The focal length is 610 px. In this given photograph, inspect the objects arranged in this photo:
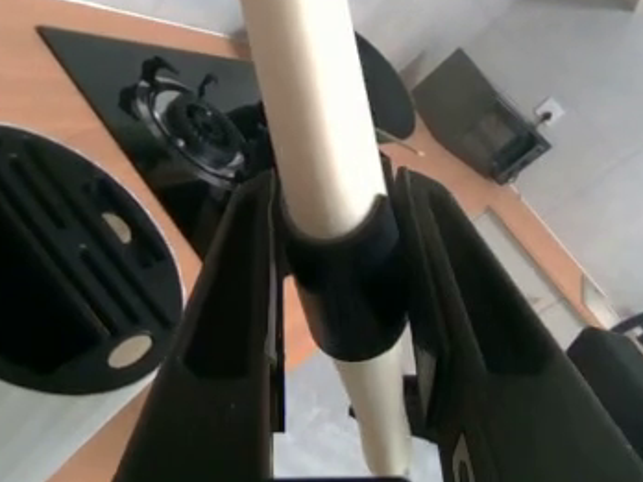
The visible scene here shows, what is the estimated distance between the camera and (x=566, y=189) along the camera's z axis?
2.064 meters

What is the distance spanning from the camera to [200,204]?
739mm

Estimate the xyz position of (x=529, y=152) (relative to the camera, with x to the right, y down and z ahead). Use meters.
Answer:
(0.657, -0.282, 1.939)

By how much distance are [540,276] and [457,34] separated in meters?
0.814

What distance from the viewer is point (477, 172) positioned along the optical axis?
1.920 meters

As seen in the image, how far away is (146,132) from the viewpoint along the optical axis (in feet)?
2.472

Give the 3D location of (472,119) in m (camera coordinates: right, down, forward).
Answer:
(0.450, -0.367, 1.829)

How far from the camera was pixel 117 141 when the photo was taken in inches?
27.58

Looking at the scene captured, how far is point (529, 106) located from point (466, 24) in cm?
36.8

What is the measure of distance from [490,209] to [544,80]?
1.973 feet

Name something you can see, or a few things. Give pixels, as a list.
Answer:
- black gas hob [176,104]

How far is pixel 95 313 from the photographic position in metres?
0.251

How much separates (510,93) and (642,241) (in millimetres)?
648

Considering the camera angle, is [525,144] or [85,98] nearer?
[85,98]

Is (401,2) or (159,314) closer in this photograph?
(159,314)

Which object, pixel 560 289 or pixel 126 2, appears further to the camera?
pixel 560 289

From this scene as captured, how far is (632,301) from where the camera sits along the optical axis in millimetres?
2012

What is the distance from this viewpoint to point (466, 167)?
1878 mm
